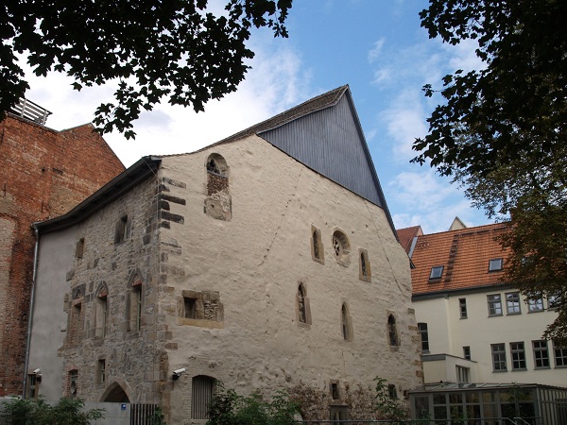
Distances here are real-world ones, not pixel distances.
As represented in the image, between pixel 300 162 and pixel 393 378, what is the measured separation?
26.7 ft

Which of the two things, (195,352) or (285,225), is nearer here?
(195,352)

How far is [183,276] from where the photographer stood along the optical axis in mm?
17099

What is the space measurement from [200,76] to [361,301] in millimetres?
14865

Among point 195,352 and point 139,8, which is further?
point 195,352

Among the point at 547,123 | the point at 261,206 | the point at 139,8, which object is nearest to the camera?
the point at 139,8

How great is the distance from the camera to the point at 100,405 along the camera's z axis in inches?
583

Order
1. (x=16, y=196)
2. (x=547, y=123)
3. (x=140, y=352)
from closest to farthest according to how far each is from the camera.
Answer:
(x=547, y=123) < (x=140, y=352) < (x=16, y=196)

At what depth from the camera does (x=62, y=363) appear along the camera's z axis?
798 inches

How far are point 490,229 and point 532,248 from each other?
17392 millimetres

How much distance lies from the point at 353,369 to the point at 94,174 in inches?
502

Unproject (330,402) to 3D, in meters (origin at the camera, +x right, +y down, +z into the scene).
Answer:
(1.39, 5.64, 20.57)

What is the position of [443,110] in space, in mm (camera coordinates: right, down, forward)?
(2341, -1484, 10137)

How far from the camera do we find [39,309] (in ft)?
73.9

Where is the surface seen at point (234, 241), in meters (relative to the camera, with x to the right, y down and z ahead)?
(-1.32, 0.78, 18.81)

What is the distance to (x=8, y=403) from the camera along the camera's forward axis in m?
13.8

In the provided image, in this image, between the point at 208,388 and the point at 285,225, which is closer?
the point at 208,388

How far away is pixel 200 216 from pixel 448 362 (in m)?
14.4

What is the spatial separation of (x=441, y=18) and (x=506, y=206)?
30.6ft

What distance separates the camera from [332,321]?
21723 millimetres

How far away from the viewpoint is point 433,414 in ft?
77.1

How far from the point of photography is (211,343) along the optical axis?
673 inches

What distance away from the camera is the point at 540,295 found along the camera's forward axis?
18.2 m
